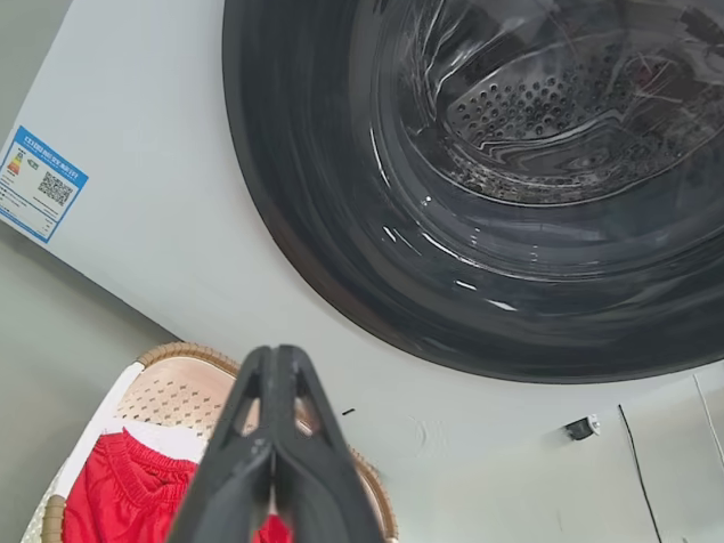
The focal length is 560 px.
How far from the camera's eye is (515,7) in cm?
41.8

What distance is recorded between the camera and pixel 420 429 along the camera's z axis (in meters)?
0.649

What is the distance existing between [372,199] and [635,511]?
1.478 metres

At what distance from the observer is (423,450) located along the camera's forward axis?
0.678m

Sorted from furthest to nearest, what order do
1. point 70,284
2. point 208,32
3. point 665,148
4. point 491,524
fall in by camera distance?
point 491,524 > point 70,284 > point 665,148 > point 208,32

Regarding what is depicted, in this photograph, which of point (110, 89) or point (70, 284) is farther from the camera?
point (70, 284)

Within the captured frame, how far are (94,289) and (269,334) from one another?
0.210m

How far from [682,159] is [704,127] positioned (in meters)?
0.026

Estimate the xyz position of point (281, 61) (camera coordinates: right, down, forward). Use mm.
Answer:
(-55, -140, 385)

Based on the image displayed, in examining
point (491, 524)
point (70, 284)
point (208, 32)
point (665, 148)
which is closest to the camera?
point (208, 32)

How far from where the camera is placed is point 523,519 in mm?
1070

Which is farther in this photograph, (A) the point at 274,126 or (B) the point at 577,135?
(B) the point at 577,135

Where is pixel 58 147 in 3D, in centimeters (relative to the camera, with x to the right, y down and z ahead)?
(-26.0, -10.9, 45.6)

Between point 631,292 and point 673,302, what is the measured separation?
32 mm

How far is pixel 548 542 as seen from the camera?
1.095 meters

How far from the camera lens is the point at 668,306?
493 millimetres

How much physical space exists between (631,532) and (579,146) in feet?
4.369

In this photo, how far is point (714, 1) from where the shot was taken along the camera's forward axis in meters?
0.397

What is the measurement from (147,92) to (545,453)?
1.185m

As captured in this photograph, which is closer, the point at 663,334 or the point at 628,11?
the point at 628,11

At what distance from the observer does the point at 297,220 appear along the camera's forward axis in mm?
449

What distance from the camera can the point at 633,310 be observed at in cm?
50.1

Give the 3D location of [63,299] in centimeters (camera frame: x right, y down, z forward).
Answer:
(-31.5, 2.7, 54.5)
